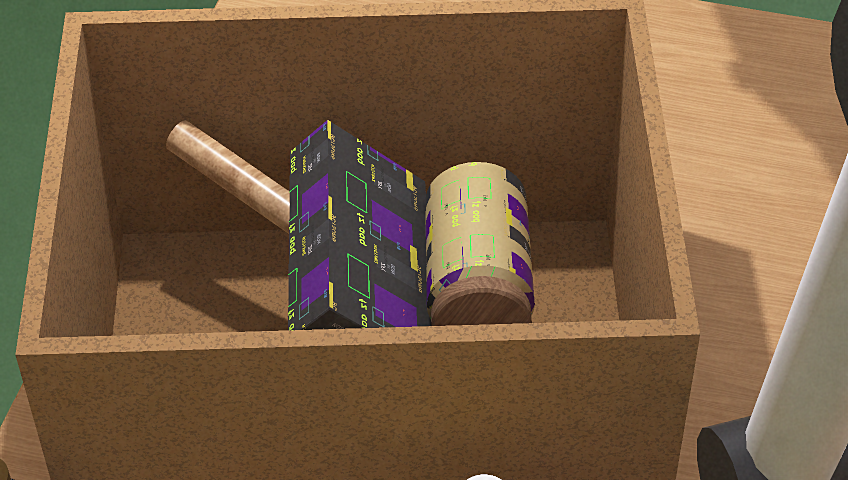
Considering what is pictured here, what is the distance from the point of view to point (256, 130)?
4.389 ft

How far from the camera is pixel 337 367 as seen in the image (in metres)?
1.083

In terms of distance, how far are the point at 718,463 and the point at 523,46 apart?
369 millimetres

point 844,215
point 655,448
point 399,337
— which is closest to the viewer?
point 844,215

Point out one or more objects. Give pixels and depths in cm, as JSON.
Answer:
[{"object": "jar", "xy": [478, 247], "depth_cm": 119.1}]

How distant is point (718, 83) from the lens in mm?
1529

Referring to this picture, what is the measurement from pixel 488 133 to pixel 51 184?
0.345 m

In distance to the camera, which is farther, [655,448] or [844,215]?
[655,448]

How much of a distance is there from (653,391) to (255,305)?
14.68 inches

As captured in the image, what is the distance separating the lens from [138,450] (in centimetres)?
114.0

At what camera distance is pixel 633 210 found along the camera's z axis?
1259 millimetres

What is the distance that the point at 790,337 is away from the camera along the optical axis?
92.6cm

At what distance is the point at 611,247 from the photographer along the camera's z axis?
4.570 ft

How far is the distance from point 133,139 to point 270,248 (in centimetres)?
14.1

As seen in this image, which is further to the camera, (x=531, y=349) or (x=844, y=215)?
(x=531, y=349)

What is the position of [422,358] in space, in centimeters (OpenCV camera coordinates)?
(-0.1, 7.0, 107.9)

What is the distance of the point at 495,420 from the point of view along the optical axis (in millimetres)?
1128

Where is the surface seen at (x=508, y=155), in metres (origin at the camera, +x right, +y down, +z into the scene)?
(0.063, -0.063, 1.366)
